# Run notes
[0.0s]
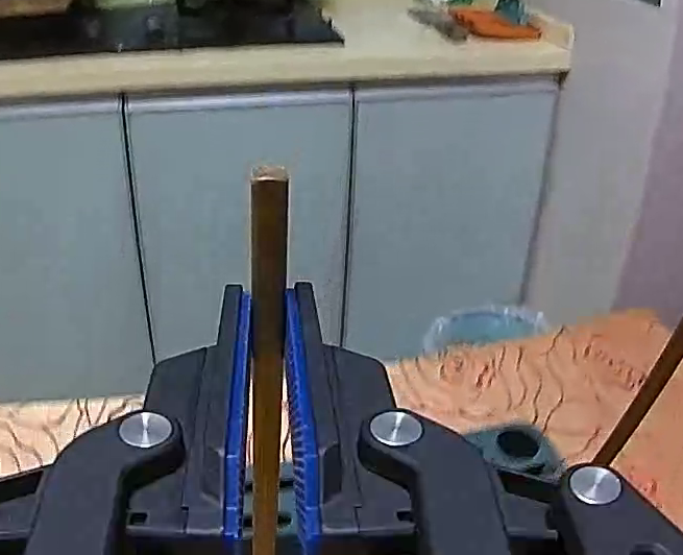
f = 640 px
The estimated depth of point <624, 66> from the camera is 893 millimeters.
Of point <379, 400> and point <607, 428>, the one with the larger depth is point <607, 428>.
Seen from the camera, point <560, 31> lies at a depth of 1037 millimeters.
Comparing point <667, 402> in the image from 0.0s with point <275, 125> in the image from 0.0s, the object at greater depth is point <275, 125> in the image from 0.0s.
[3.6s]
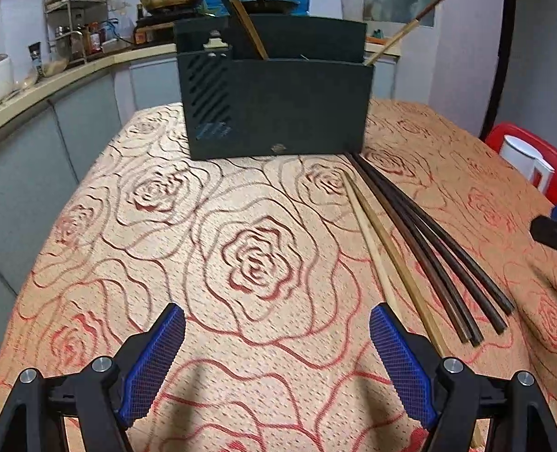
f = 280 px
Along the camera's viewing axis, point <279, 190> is 268 millimeters out.
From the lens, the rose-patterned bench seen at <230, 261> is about 199 millimeters away.
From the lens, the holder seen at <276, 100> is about 280 millimeters away.
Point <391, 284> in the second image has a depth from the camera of 183 millimeters.
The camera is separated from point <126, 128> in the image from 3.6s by 423 millimeters.
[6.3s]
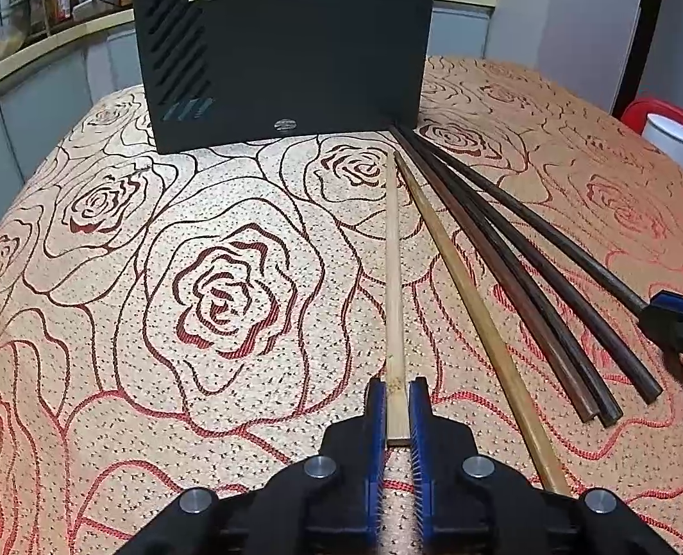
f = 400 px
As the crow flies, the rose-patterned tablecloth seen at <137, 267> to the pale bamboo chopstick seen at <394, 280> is 128 millimeters.
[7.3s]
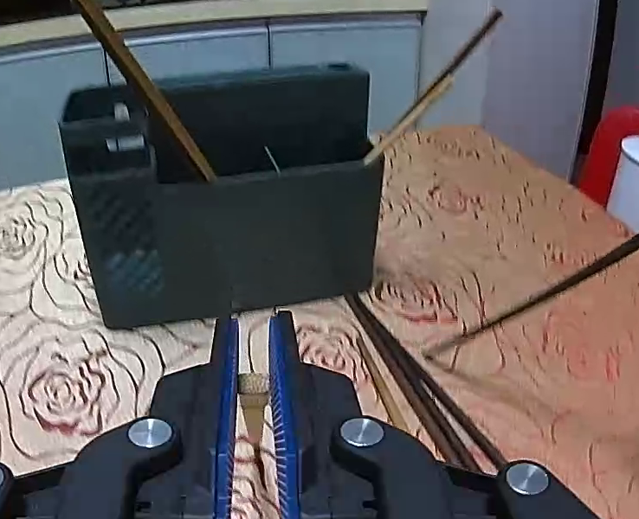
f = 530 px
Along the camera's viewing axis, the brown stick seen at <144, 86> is 258 millimeters out.
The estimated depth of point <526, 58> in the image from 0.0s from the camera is 1023 millimeters.
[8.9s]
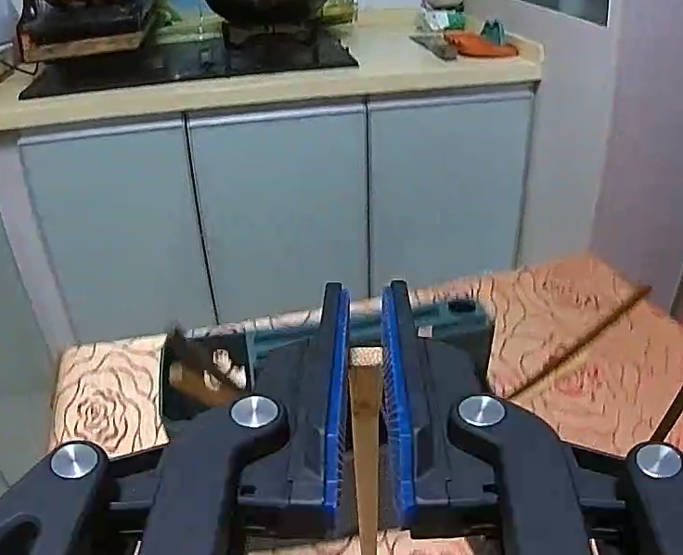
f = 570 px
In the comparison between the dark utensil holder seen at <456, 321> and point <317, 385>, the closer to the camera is point <317, 385>.
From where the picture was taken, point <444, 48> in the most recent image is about 1227 millimeters away.
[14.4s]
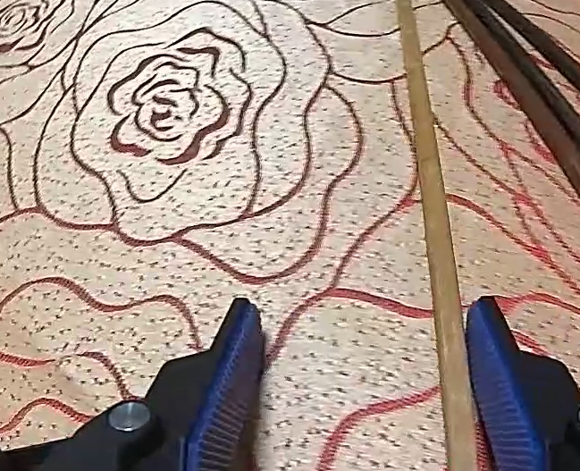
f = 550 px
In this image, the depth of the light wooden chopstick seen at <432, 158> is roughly 164 millimeters.
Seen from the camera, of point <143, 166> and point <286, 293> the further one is point <143, 166>.
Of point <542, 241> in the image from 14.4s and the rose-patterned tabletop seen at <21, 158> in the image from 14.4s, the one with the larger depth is the rose-patterned tabletop seen at <21, 158> in the image from 14.4s.
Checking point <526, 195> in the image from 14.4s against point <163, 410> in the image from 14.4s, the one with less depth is point <163, 410> in the image from 14.4s.
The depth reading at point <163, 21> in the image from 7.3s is 1026 millimeters.
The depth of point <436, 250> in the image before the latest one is 1354 millimeters.
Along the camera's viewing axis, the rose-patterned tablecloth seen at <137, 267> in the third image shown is 182 millimeters out.
